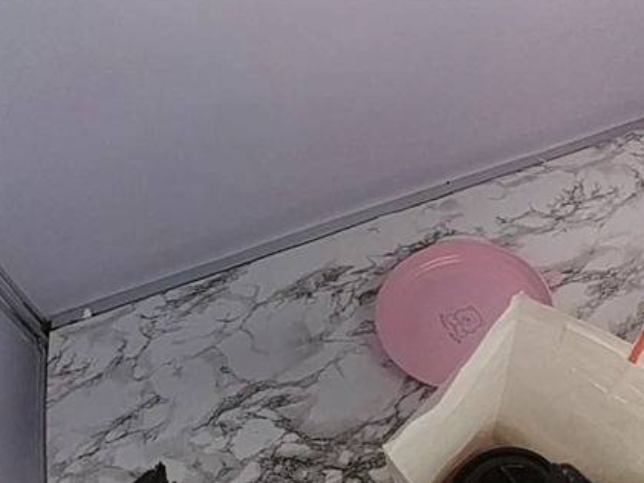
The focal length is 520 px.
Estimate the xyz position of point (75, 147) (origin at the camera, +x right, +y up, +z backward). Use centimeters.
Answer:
(-28.3, 10.6, -54.2)

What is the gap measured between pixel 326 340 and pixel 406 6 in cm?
39.2

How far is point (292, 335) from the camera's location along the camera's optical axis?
23.43 inches

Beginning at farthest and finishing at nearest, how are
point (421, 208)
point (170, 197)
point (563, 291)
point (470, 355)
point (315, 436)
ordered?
point (421, 208)
point (170, 197)
point (563, 291)
point (315, 436)
point (470, 355)

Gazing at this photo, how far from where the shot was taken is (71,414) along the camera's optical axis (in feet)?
1.86

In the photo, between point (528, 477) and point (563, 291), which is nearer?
point (528, 477)

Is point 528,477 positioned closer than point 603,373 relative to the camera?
No

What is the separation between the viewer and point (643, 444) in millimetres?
252

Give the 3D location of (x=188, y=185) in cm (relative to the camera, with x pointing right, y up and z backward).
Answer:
(-16.5, 6.8, -62.3)

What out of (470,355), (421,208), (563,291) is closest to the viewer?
(470,355)

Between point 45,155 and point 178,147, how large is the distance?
160 mm

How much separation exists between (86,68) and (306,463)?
46.5 cm

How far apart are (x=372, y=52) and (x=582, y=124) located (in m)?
0.39

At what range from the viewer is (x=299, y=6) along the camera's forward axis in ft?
1.68

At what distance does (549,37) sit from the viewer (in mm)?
614

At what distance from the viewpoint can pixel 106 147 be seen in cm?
55.5

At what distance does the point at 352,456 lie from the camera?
482mm

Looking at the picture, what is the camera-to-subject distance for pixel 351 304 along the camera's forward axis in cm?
60.9

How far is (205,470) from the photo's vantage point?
495 millimetres

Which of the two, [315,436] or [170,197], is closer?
[315,436]

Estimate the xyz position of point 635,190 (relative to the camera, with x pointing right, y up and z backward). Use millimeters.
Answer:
(450, 73, -646)

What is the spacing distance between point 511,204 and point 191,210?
426 mm

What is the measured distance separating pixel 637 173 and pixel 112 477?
80.8 centimetres
